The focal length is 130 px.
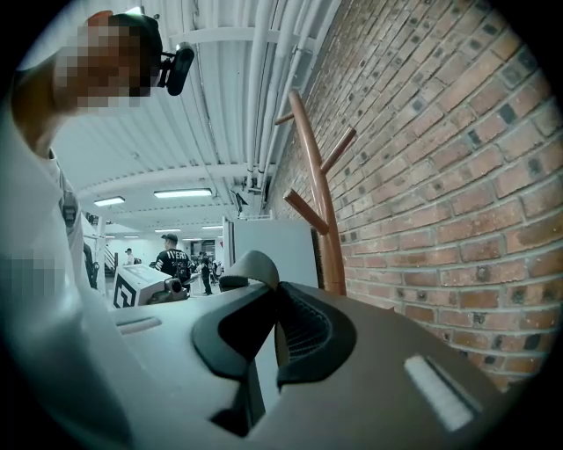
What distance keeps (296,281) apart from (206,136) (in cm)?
204.0

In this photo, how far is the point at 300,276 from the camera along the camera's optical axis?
0.753 metres

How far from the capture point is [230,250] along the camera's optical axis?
0.696 meters

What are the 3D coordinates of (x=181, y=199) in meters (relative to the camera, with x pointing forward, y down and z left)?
(3.184, -0.631, 2.814)

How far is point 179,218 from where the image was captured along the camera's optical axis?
3727mm

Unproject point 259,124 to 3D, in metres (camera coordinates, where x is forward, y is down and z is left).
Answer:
(1.390, -1.198, 0.277)

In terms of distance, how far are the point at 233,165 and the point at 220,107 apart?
3.487ft

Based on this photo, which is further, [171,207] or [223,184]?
[171,207]

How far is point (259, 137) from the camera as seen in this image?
5.260 ft

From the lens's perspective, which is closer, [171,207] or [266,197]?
[266,197]

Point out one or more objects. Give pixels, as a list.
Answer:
- strap [277,328]

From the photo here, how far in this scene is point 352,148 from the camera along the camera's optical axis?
503mm

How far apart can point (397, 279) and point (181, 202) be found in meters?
4.502

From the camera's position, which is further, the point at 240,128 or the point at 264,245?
the point at 240,128

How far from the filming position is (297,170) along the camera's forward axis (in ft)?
3.791

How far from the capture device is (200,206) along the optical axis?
11.608 ft

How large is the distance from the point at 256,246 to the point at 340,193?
1.752 feet

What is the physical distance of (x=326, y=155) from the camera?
27.57 inches
